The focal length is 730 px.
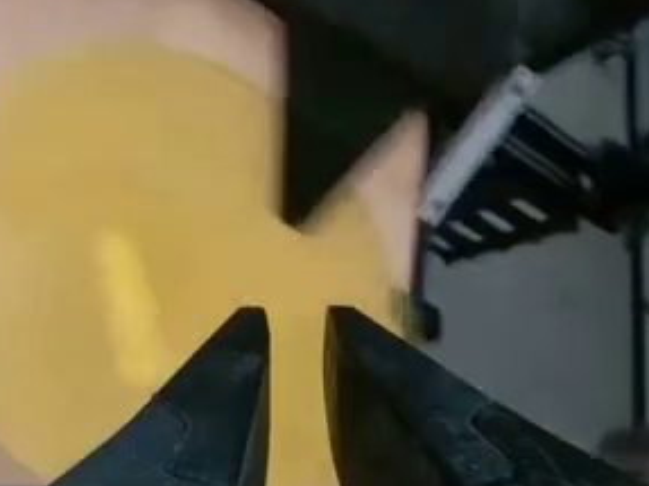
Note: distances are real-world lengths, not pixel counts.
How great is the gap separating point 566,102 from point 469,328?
110.9 cm

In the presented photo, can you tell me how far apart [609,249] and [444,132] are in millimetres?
2118

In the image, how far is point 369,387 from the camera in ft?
0.271

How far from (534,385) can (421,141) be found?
1.636 metres

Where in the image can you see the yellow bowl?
(116, 261)

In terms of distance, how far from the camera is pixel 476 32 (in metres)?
0.108

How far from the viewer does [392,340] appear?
0.095m

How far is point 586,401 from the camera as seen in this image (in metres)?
2.310

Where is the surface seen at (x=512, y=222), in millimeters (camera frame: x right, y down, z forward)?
(206, -23, 851)

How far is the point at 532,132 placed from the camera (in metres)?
0.795

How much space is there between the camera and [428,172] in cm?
68.7

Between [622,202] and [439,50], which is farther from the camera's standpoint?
[622,202]

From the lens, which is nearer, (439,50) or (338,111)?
(439,50)

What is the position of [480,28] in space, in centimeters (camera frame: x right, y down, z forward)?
(2.2, -3.1, 10.7)

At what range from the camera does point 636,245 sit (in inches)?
107.50

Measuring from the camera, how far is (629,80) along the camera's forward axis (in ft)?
10.242

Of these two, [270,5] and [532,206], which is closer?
[270,5]

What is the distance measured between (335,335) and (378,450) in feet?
0.068
